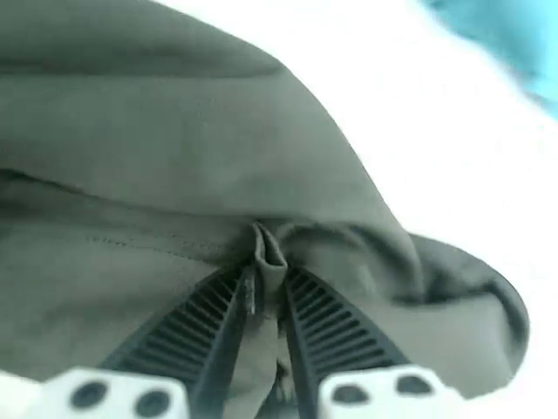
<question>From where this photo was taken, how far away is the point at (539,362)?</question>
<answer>177 mm.</answer>
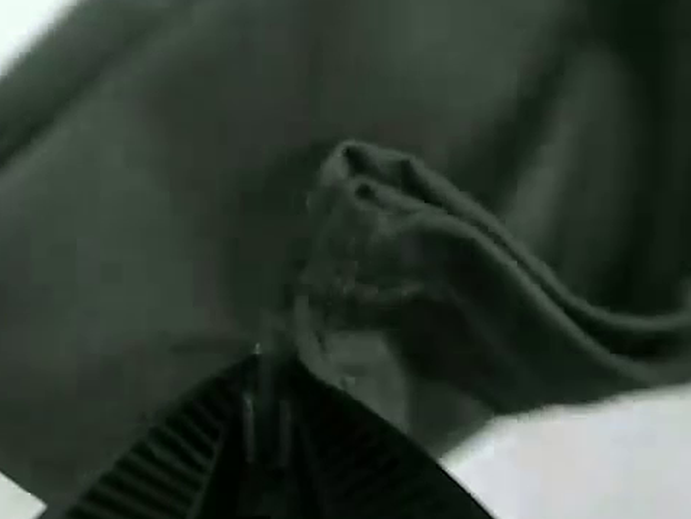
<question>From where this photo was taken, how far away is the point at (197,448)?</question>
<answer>98 mm.</answer>
